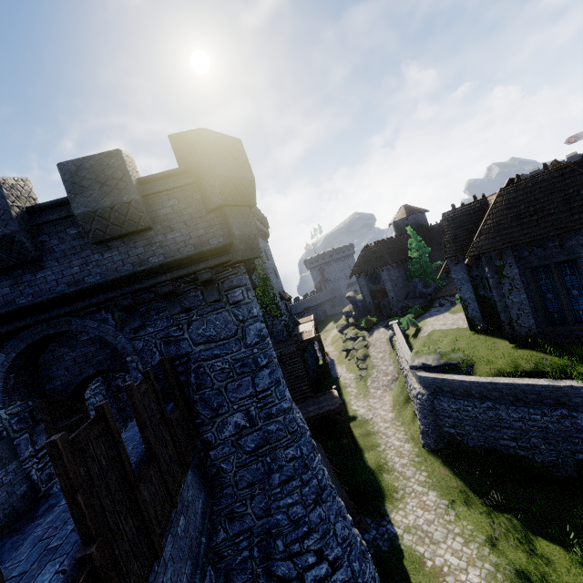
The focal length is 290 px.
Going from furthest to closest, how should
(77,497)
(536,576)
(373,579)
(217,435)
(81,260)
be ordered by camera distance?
(536,576) > (373,579) > (217,435) > (81,260) > (77,497)

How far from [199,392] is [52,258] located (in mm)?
4702

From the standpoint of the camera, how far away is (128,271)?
22.7ft

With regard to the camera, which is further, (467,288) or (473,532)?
(467,288)

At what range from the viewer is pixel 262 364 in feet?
26.0

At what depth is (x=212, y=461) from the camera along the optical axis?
301 inches

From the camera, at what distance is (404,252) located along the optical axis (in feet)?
136

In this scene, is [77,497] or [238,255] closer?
[77,497]

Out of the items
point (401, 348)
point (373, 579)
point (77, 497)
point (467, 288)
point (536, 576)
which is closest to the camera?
point (77, 497)

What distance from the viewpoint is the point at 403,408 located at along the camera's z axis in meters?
22.0

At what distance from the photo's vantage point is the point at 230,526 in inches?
303

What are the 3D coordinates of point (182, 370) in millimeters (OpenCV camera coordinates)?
(-2831, 2050, 7582)

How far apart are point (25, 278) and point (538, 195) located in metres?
21.7

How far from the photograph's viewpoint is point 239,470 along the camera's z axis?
25.4ft

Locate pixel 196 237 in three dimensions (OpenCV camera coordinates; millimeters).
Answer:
(-2370, -1349, 7258)

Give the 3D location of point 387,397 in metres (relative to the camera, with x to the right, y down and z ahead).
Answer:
(8.46, 9.35, 25.67)

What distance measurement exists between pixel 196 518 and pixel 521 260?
18936mm

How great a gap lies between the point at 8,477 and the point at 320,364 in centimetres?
3646

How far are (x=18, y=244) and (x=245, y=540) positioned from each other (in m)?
9.04

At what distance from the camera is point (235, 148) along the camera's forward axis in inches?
299

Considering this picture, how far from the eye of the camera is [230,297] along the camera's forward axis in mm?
7824

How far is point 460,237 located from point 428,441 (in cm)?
1388

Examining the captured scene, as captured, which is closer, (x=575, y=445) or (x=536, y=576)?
(x=536, y=576)
